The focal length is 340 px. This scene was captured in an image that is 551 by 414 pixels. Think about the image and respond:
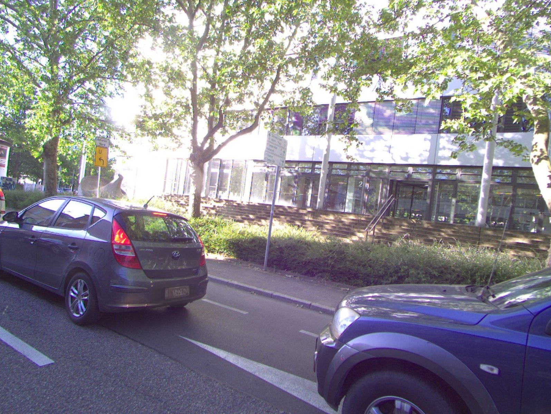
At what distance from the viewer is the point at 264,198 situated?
25.1 m

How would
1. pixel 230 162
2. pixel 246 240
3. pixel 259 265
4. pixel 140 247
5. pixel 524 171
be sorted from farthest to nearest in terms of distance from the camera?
pixel 230 162 > pixel 524 171 > pixel 246 240 > pixel 259 265 > pixel 140 247

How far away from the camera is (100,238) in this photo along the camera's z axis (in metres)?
4.00

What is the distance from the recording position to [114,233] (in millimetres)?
3880

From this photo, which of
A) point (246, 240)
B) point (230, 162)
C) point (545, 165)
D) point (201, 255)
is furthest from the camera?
point (230, 162)

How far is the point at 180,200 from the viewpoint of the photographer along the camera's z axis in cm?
2260

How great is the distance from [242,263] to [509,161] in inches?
611

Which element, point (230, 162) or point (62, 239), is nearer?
point (62, 239)

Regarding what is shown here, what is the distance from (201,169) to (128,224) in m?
8.33

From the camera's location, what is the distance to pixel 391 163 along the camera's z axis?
20591mm

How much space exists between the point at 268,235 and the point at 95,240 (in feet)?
18.5

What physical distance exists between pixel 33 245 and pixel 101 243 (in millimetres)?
1422

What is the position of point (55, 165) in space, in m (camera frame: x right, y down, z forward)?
(-11.14, -2.00, 17.02)

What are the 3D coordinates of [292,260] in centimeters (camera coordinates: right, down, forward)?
(46, 139, 907)

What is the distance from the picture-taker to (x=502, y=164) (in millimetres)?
17815

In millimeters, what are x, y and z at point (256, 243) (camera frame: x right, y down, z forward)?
(-578, 1046, 10028)

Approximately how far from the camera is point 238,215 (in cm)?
1890

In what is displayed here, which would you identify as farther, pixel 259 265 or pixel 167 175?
pixel 167 175

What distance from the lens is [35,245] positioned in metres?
4.49

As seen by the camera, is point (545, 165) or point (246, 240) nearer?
point (545, 165)

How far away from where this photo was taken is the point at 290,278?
28.3ft

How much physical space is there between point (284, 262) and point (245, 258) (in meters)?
1.30

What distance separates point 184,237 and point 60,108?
16.2m
